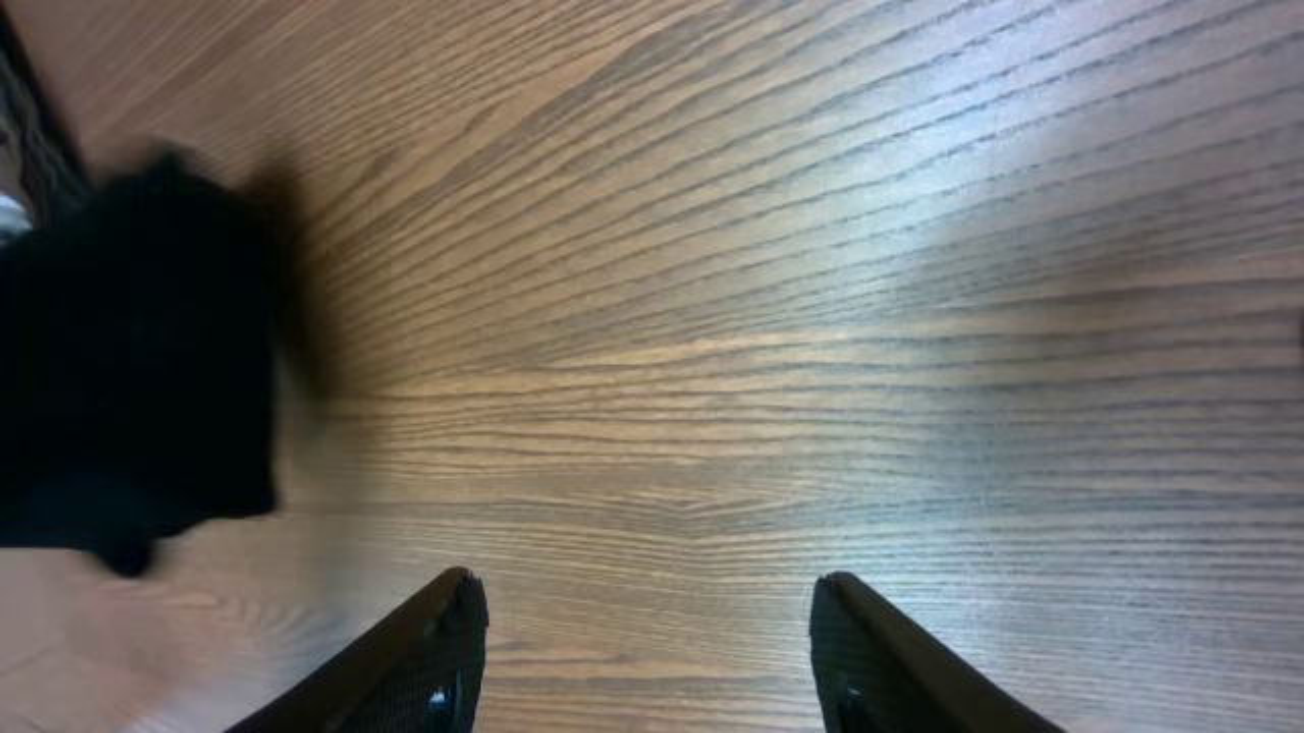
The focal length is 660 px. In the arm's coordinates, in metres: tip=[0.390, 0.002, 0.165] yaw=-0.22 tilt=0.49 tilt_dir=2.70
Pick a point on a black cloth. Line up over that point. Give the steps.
Black cloth: at (133, 284)
Spot straight below the gripper: (868, 326)
Offset right in the picture ≈ -0.310 m
Offset up in the picture ≈ 0.002 m
Picture right, in the arm's axes = (cos(yaw), sin(yaw)) = (cos(-0.22), sin(-0.22)) = (0.976, -0.218)
Picture up, in the arm's axes = (-sin(yaw), cos(yaw)) = (0.218, 0.976)
Move = offset right · picture right + offset up · picture up = -0.310 · (0.976, -0.218) + 0.002 · (0.218, 0.976) = (-0.302, 0.070) m
Goal = tip + move = (0.390, 0.002) + (-0.302, 0.070) = (0.088, 0.072) m
Length of the move = √((-0.302)² + 0.070²) = 0.310 m
Already lined up (within 0.02 m)? 0.310 ≥ 0.02, so no
